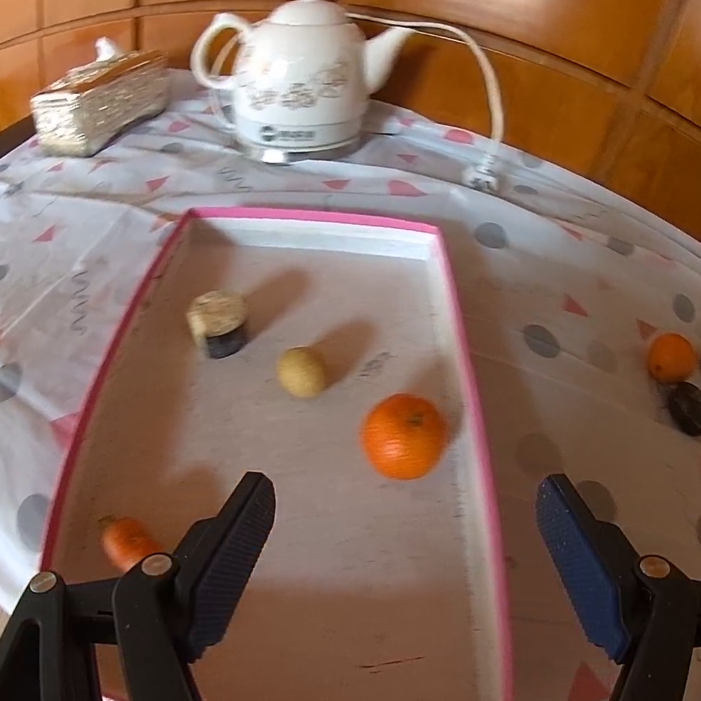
> A scan reads the image's pixels row by row starting from the bottom. Which does it reach first, the small yellowish fruit @ (302, 371) or the white kettle? Format: JSON
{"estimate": "the small yellowish fruit"}
> Would panning the wrist camera slightly right bring the woven tissue box @ (102, 101) nearer the image centre? Format: JSON
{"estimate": "no"}
> Suppose the gripper picks items starting from the bottom of the frame and working up. Which of the white kettle or the small yellowish fruit @ (302, 371) does it pick first? Format: JSON
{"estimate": "the small yellowish fruit"}
